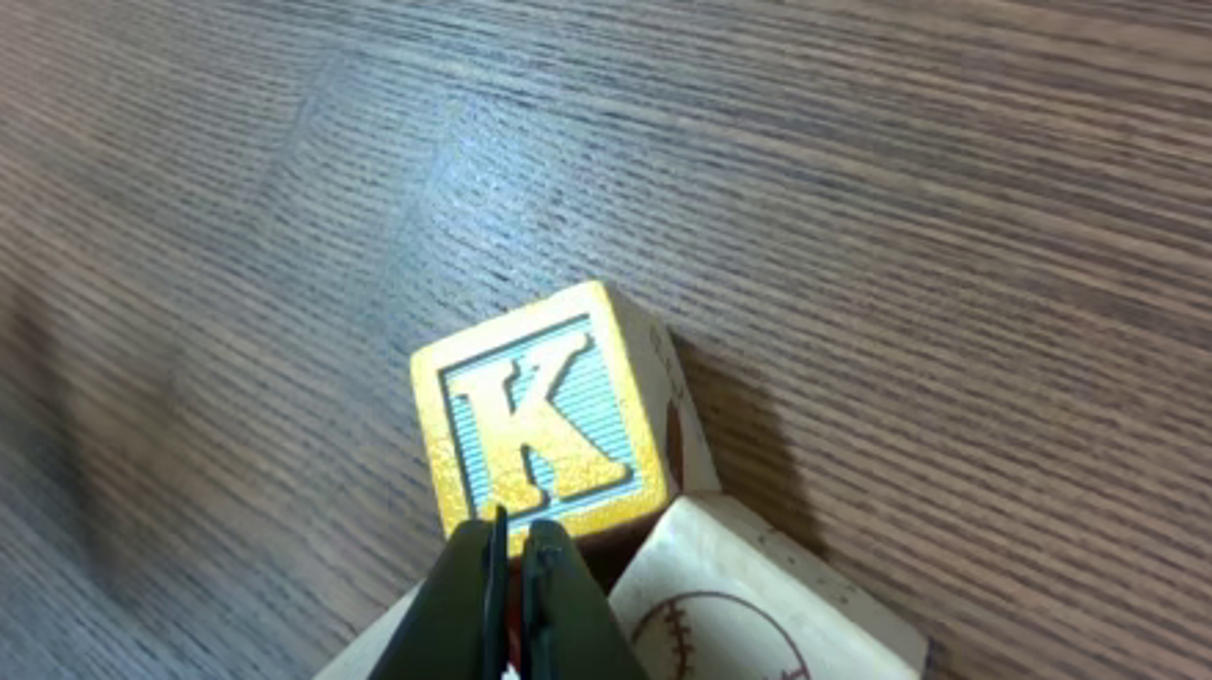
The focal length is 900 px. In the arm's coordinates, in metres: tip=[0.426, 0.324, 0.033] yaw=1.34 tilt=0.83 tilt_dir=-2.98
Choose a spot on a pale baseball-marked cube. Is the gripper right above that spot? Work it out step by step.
Pale baseball-marked cube: pixel (756, 629)
Where the gripper would land: (625, 554)
Error right in the image ≈ 0.023 m
Error up in the image ≈ -0.007 m
Image right, in the arm's axes = (cos(yaw), sin(yaw)) = (cos(1.34), sin(1.34)) = (0.229, 0.973)
Image up, in the arm's axes = (-sin(yaw), cos(yaw)) = (-0.973, 0.229)
Move = error right * image right + error up * image up = 0.023 * (0.229, 0.973) + (-0.007) * (-0.973, 0.229) = (0.012, 0.021) m
New position = tip + move = (0.426, 0.324) + (0.012, 0.021) = (0.438, 0.345) m
Distance to move = sqrt(0.012^2 + 0.021^2) = 0.024 m
Lined up (within 0.02 m)? 0.024 >= 0.02, so no
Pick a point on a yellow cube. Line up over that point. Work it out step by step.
Yellow cube: pixel (535, 433)
Where the gripper would land: (625, 554)
Error right in the image ≈ -0.002 m
Error up in the image ≈ 0.015 m
Image right, in the arm's axes = (cos(yaw), sin(yaw)) = (cos(1.34), sin(1.34)) = (0.229, 0.973)
Image up, in the arm's axes = (-sin(yaw), cos(yaw)) = (-0.973, 0.229)
Move = error right * image right + error up * image up = -0.002 * (0.229, 0.973) + 0.015 * (-0.973, 0.229) = (-0.015, 0.001) m
New position = tip + move = (0.426, 0.324) + (-0.015, 0.001) = (0.411, 0.325) m
Distance to move = sqrt((-0.015)^2 + 0.001^2) = 0.015 m
Lined up to begin with (within 0.02 m)? 0.015 < 0.02, so yes
